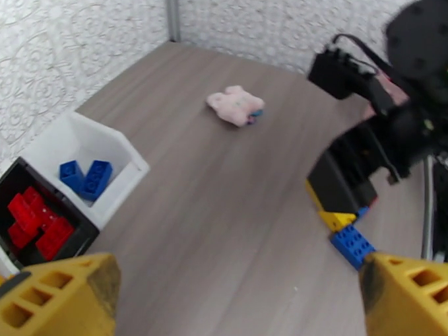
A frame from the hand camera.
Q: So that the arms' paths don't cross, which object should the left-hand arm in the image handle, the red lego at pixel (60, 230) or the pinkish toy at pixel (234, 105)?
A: the red lego
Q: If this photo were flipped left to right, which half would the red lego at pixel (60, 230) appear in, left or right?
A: right
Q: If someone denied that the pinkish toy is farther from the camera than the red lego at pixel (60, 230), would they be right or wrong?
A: wrong
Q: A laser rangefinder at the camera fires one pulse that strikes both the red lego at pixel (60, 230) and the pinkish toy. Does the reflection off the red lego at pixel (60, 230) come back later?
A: no
